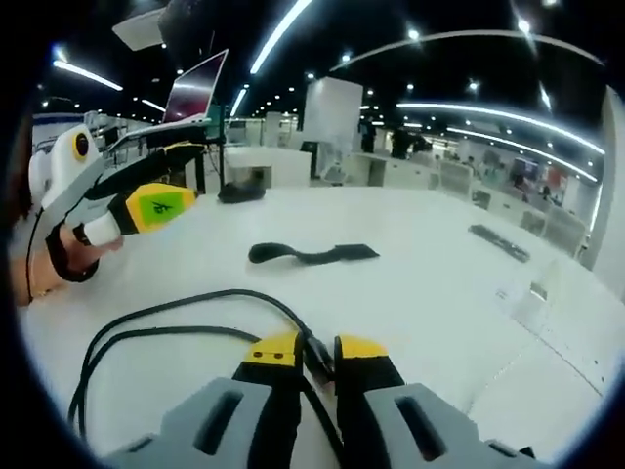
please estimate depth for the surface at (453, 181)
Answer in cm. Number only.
178.9

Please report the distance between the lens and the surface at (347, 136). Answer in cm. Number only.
391.8

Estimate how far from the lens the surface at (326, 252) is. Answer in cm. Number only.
23.3

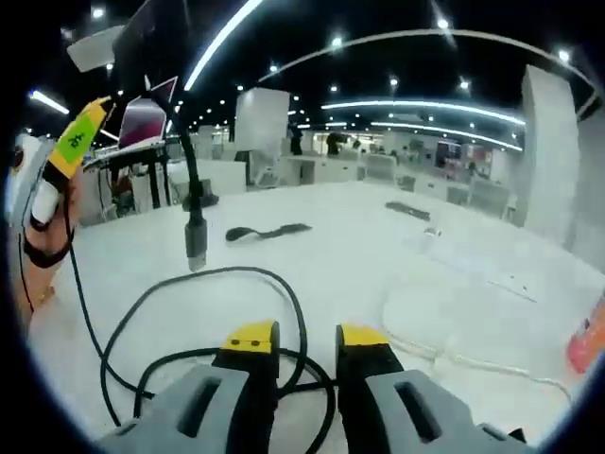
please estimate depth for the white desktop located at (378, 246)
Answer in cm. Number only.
28.7

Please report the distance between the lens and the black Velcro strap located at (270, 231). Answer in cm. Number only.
31.8

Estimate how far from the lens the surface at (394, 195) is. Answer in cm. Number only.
68.5

